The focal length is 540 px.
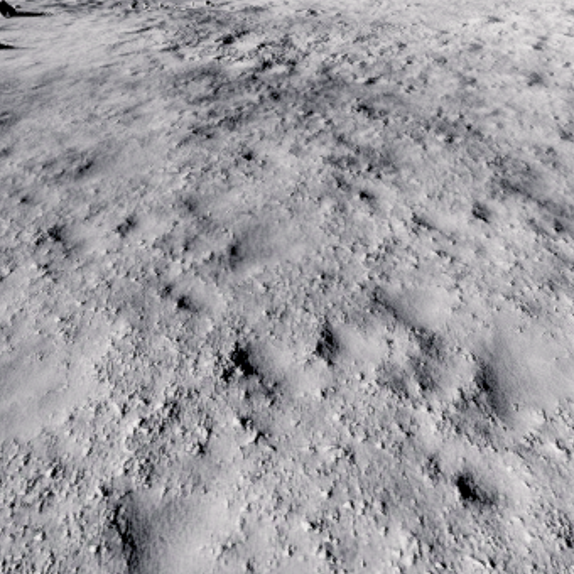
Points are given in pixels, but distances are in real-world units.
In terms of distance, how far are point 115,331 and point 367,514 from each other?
374 cm

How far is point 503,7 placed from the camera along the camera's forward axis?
2472 cm

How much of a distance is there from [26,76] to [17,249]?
32.1 feet

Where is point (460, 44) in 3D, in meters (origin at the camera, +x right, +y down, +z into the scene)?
(6.30, -8.78, 19.31)

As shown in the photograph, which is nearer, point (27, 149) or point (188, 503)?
point (188, 503)

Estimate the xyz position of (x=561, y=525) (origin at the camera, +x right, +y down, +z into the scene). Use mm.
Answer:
(2458, 2134, 4721)

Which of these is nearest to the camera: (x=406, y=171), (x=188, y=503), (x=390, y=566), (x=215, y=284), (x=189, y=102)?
(x=390, y=566)

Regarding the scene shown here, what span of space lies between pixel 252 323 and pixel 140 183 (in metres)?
4.49

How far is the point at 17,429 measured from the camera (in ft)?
18.7

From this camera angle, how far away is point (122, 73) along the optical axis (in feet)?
53.4

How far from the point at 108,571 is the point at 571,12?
2573 cm

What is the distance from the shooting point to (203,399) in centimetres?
594

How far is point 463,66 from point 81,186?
12.4 meters

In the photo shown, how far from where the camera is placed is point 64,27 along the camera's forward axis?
24.1 metres

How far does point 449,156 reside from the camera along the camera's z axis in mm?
10851

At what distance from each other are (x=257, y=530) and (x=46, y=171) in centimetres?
818

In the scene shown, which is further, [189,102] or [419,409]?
[189,102]

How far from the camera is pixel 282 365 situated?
6.34 meters

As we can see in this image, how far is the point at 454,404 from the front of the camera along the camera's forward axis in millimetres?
5848

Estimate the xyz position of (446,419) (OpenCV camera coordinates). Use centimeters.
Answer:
(171, 141, 569)

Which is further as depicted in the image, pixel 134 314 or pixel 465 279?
pixel 465 279

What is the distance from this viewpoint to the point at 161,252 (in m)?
8.16

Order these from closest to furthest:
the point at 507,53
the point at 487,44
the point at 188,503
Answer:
the point at 188,503
the point at 507,53
the point at 487,44
